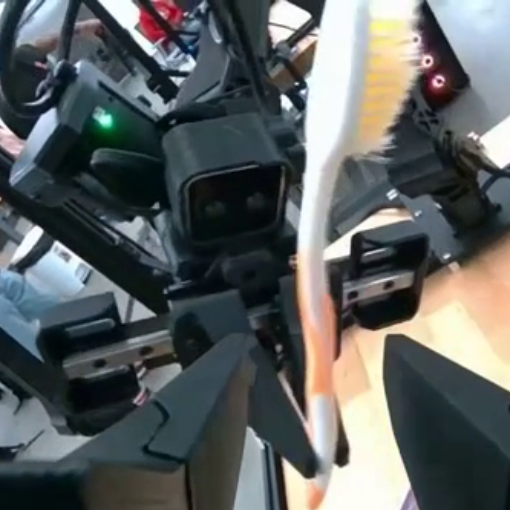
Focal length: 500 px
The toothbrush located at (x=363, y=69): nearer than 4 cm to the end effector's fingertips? no
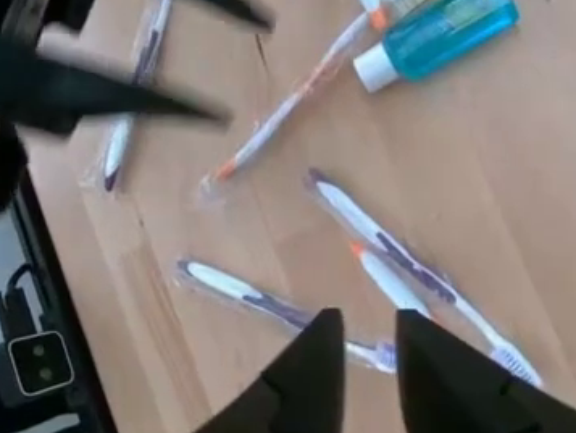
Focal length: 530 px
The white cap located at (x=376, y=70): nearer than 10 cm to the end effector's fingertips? no
